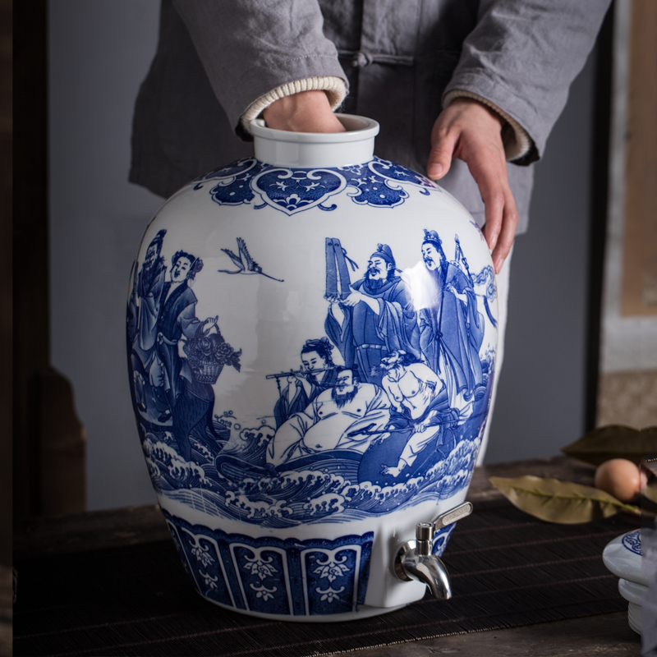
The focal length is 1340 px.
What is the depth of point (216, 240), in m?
1.112
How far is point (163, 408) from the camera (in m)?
1.144
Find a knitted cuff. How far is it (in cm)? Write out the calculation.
Location: (295, 88)
Opposite edges: (241, 115), (344, 82)
Size in pixels = √((344 − 241)² + (115 − 82)²) = 108 px
Real size ≈ 9.7 cm
Depth = focal length × real size / size in pixels = 1340 × 9.7 / 108 = 120.4 cm
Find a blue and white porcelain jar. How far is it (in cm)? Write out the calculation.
Location: (308, 370)
Opposite edges: (296, 617), (345, 116)
Size in pixels = √((345 − 296)² + (617 − 116)²) = 503 px
Real size ≈ 42.4 cm
Depth = focal length × real size / size in pixels = 1340 × 42.4 / 503 = 113.0 cm
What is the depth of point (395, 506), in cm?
115.7
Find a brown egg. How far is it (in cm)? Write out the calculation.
Location: (618, 479)
Opposite edges: (598, 466), (638, 490)
Size in pixels = √((638 − 598)² + (490 − 466)²) = 47 px
Real size ≈ 5.0 cm
Depth = focal length × real size / size in pixels = 1340 × 5.0 / 47 = 142.6 cm
